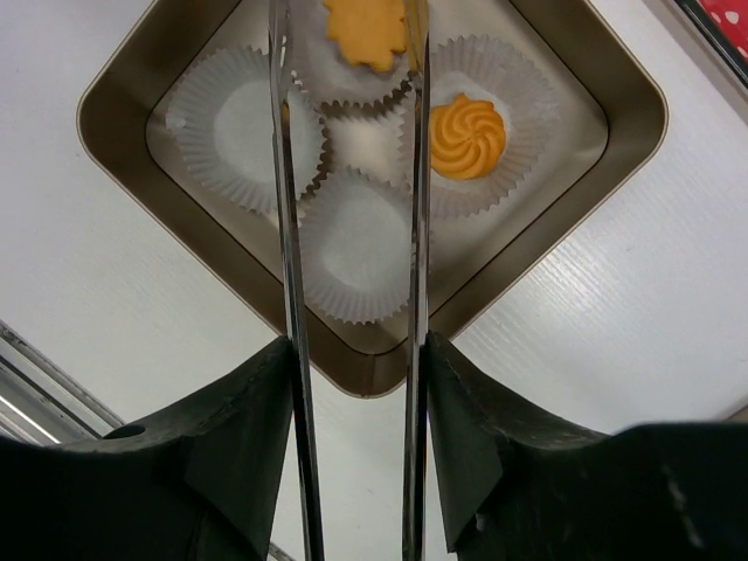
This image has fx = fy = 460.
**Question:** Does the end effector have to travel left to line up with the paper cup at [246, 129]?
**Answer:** yes

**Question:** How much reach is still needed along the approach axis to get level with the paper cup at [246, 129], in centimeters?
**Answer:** 13.2 centimeters

